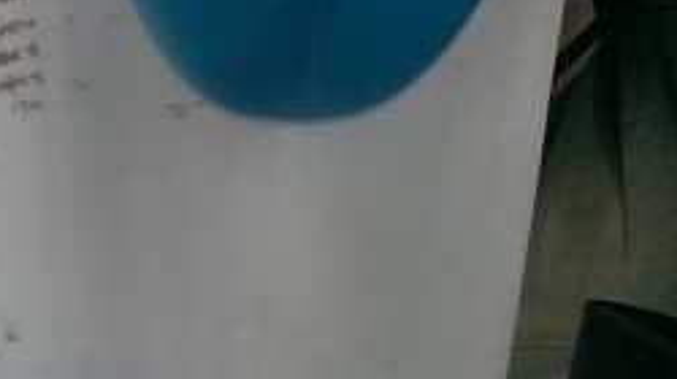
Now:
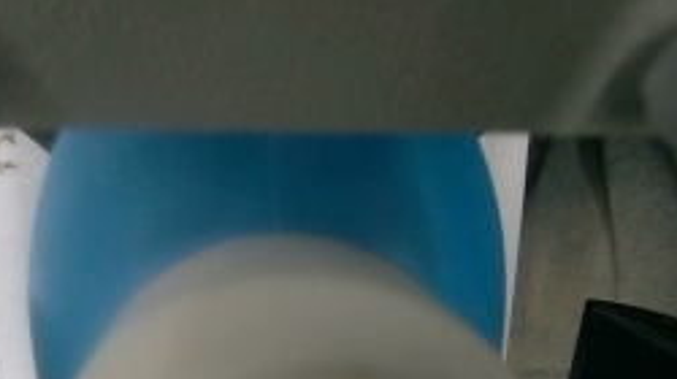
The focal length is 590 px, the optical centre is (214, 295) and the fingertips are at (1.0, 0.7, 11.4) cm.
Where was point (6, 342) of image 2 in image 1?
[27, 282]
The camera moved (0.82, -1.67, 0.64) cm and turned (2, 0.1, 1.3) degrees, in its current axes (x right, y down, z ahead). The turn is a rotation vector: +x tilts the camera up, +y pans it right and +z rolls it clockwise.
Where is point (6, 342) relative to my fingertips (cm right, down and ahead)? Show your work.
Match in image 1: (27, 282)
Lens distortion: small
Without the rotation = (27, 282) rotated by (-2, -0.1, -1.3) degrees = (26, 307)
Parallax in y = 307 - 342 = -35 px
Pixels from centre = 307 - 295 = 12 px
Depth = (focal length · move down - pixels from centre · move ahead) / parallax = (590 · (-1.67) - 12 · 0.64) / (-35) = (-985.3 - 7.68) / (-35) = -992.98 / (-35) = 28.4 cm
Right of the camera = (x - centre x) · depth / focal length = (6 - 214) · 28.4 / 590 = -10.0 cm
Down from the camera = (y - centre y) · depth / focal length = (342 - 295) · 28.4 / 590 = 2.3 cm
From the fingertips = (right, down, depth) - fingertips = (-10.0, 2.3, 28.4) - (1.0, 0.7, 11.4) = (-11.0, 1.6, 17.0) cm
Would the fingertips close on that exact spot? no
